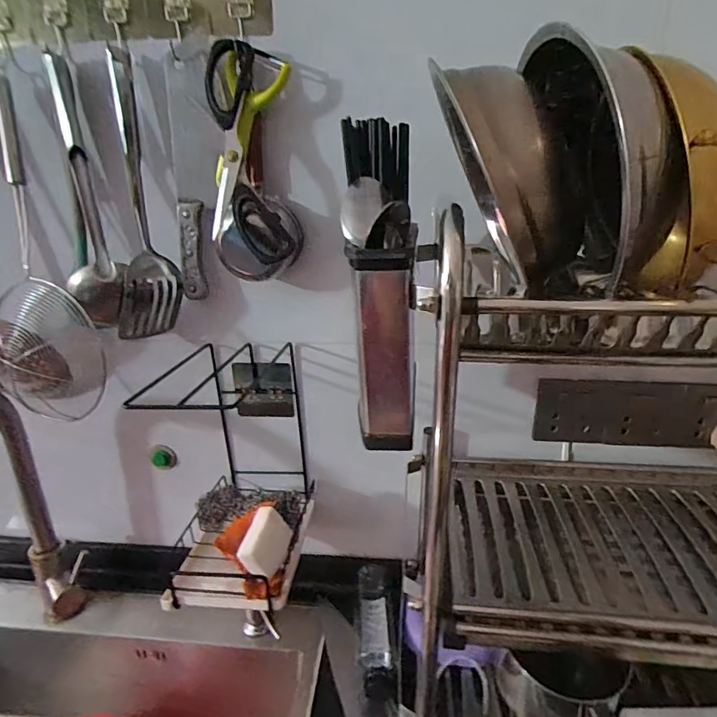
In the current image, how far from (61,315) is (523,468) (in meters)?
0.64

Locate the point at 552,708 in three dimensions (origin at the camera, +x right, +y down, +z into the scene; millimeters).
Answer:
(202, 365, 491)

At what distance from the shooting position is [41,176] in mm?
568

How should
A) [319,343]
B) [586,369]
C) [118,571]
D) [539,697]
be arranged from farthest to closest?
[118,571], [319,343], [586,369], [539,697]

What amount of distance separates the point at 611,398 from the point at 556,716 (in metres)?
0.35

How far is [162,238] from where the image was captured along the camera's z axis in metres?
0.56

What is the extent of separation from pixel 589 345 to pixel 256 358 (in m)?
0.39

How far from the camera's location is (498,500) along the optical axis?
55.3 centimetres

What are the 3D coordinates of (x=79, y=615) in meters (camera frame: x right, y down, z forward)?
(-0.412, 0.380, 0.695)

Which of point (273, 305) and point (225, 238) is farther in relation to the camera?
point (273, 305)

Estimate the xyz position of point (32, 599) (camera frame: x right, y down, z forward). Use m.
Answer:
(-0.543, 0.403, 0.785)

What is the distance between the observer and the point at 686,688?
0.54m

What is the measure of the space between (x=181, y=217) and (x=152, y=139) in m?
0.10

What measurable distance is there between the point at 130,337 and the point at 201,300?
0.312ft

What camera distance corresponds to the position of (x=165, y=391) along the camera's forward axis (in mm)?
535

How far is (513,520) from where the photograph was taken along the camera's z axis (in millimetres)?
524

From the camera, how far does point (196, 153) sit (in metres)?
0.53

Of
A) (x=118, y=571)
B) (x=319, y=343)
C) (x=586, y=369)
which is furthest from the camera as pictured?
(x=118, y=571)

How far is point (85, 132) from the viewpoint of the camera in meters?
0.53

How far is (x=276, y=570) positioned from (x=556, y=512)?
1.048 ft

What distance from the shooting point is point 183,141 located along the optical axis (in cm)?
52.3

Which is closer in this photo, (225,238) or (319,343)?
(225,238)

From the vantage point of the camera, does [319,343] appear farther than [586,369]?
Yes
